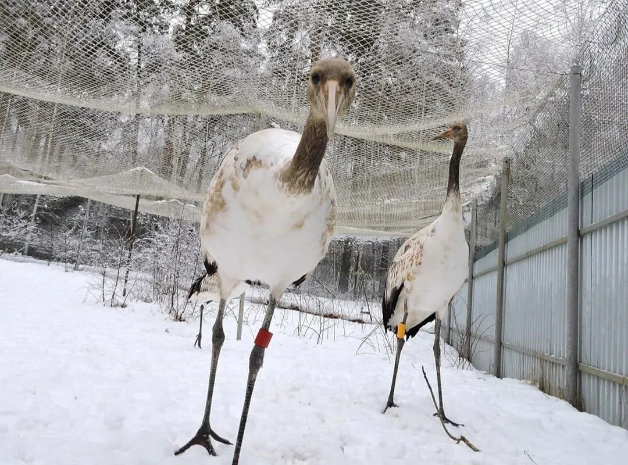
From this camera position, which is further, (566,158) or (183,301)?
(183,301)

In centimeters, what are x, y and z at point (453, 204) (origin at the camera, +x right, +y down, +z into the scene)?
(99, -20, 341)

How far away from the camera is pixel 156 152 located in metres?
5.31

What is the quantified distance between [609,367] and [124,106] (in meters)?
4.11

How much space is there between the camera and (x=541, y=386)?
4.07m

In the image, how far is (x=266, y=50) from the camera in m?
3.57

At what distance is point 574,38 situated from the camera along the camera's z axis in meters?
3.42

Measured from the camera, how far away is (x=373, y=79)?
3.73m

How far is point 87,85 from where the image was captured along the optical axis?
3850mm

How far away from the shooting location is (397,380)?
4293 millimetres

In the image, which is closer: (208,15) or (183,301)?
(208,15)

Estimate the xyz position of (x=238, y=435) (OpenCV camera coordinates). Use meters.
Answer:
(-0.31, 0.83, 1.96)

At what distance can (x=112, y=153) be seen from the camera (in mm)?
5371

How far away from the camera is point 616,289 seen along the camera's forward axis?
2910 millimetres

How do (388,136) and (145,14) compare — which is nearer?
(145,14)

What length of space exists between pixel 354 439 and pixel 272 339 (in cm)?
388

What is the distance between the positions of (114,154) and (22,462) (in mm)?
4153

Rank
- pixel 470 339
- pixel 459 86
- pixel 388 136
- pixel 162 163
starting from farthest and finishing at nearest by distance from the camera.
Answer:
pixel 470 339, pixel 162 163, pixel 388 136, pixel 459 86

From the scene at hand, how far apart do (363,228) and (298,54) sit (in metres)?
4.63

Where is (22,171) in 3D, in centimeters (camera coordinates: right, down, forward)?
(-396, -82, 650)

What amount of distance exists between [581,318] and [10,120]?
210 inches

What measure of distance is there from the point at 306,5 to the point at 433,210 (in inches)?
164

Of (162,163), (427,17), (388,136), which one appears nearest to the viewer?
(427,17)
